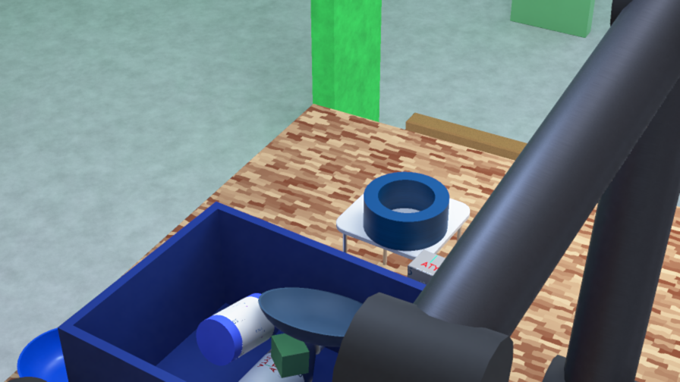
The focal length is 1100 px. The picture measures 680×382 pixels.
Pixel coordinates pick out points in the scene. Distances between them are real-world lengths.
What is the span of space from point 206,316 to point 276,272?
13.8 cm

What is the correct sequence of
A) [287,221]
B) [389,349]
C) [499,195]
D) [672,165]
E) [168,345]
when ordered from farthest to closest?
[287,221], [168,345], [672,165], [499,195], [389,349]

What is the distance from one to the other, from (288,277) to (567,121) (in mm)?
691

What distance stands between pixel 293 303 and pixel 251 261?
5.15 inches

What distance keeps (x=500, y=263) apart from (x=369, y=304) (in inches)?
3.85

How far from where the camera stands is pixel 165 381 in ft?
3.993

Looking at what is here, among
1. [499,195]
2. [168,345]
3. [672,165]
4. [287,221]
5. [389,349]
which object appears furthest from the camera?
[287,221]

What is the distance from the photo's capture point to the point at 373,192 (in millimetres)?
1464

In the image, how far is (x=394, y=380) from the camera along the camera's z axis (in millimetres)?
736

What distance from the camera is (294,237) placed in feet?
4.688

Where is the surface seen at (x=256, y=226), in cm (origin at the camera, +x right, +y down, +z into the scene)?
(-11.0, 4.7, 145.4)

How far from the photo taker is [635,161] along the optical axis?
987 millimetres

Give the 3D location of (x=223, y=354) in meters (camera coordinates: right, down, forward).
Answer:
(-0.139, 0.195, 1.315)

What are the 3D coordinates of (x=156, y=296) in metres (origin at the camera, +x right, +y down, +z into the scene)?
(-0.237, 0.137, 1.423)

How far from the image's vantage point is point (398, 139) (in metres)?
1.938

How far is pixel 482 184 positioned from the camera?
1.823 m

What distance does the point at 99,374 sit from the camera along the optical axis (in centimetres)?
129.0

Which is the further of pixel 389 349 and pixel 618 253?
pixel 618 253

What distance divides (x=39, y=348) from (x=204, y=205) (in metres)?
0.405

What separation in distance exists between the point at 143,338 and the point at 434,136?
5.150 feet

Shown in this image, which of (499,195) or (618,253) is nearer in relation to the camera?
(499,195)

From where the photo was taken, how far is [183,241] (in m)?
1.435

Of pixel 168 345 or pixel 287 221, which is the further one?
pixel 287 221
